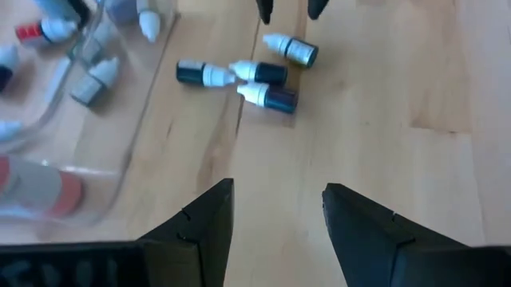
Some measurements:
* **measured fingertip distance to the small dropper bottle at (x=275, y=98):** 10.2 cm.
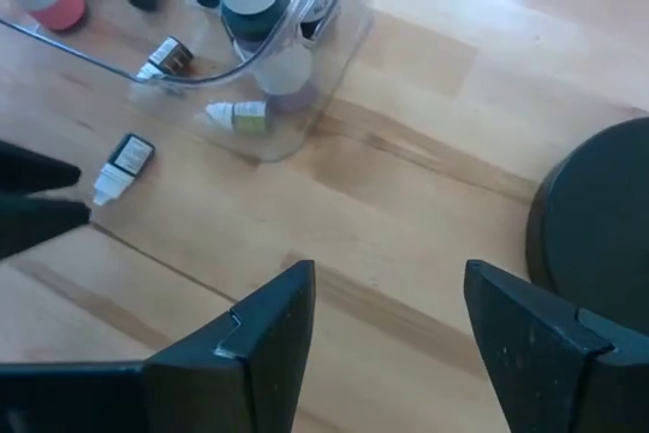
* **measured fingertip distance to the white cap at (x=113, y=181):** 21.1 cm.
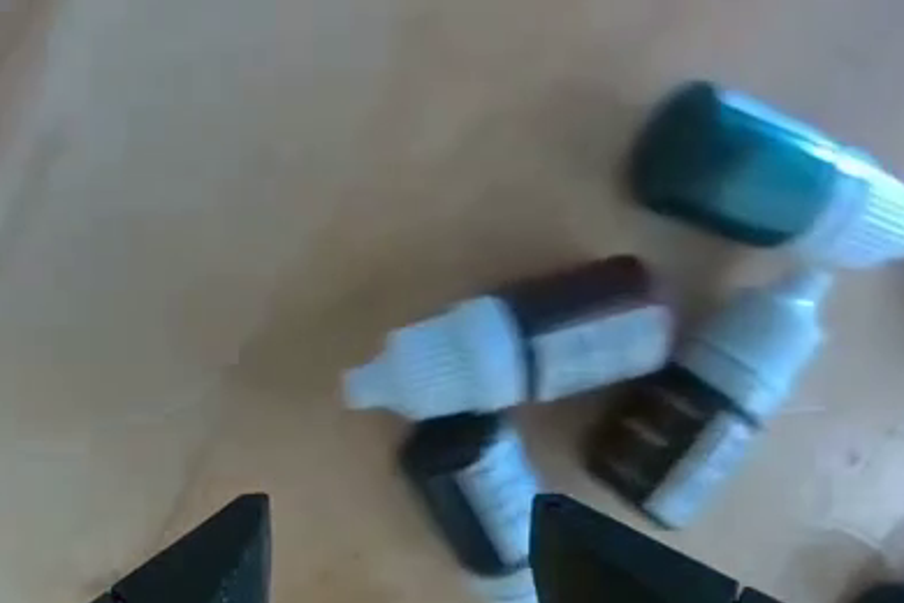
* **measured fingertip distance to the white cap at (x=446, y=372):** 2.5 cm.
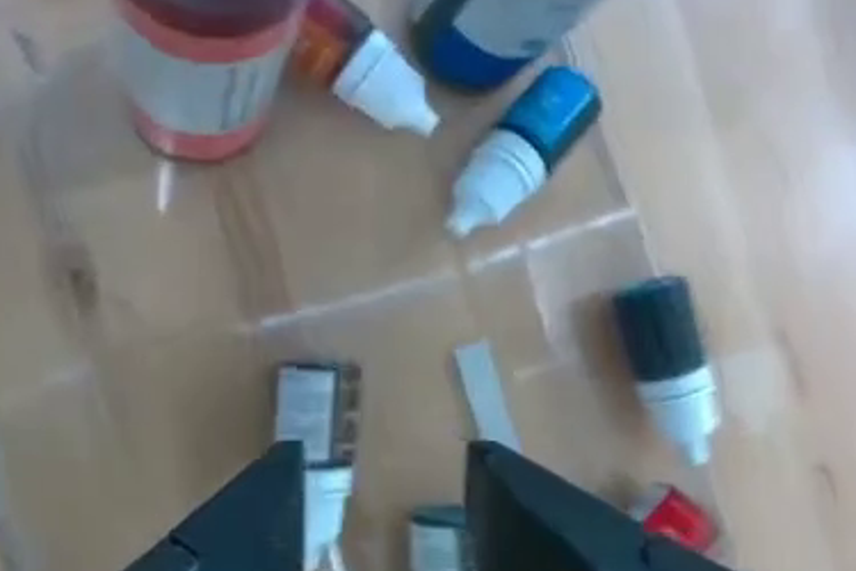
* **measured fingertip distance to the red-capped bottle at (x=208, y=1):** 7.5 cm.
